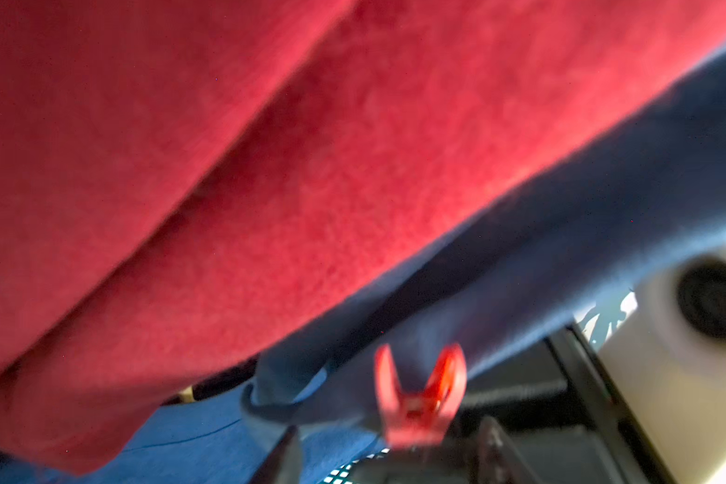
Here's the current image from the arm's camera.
Compared with the jaws, is the red clothespin on the left or the right?
right
How deep is the red clothespin relative to the fingertips, in the gripper's pointing direction? [metres]
0.006 metres
